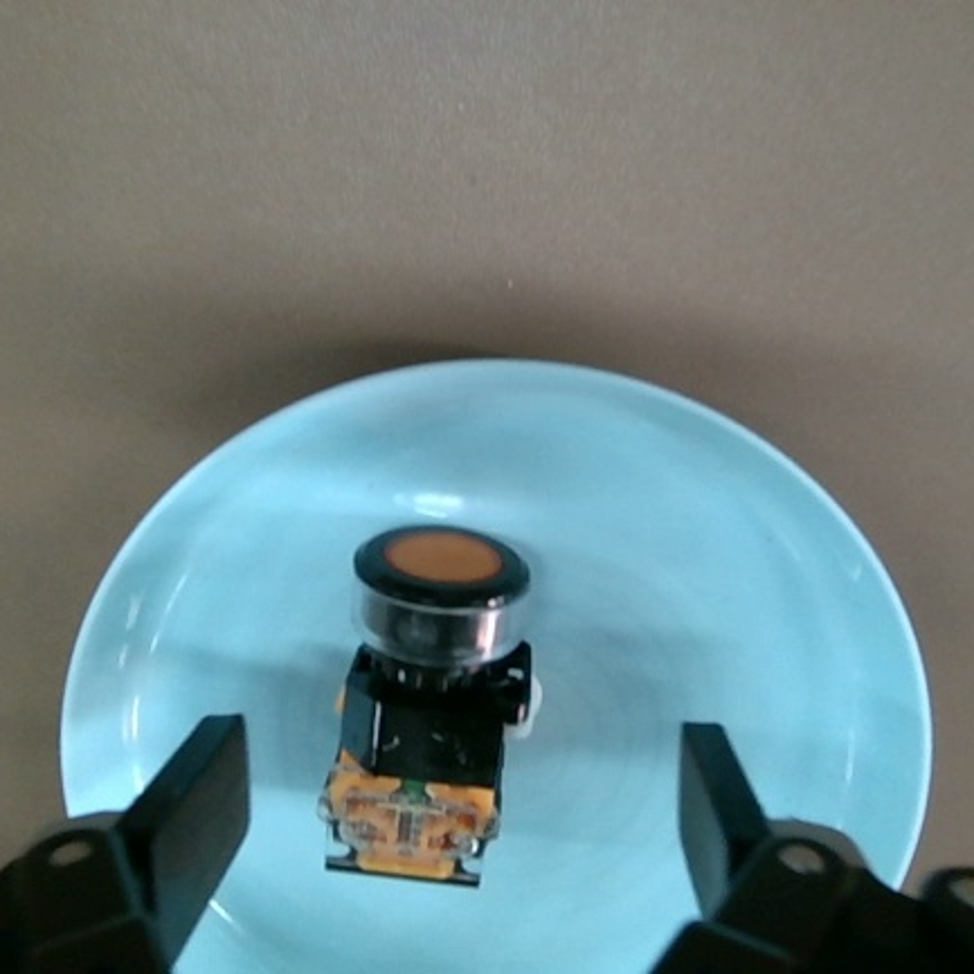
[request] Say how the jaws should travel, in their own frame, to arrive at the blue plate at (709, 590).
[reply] Right by 5.1 centimetres, then up by 2.3 centimetres, then forward by 3.0 centimetres.
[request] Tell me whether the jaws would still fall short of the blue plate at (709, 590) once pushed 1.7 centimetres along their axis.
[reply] Yes.
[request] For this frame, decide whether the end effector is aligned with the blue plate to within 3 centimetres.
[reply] No.
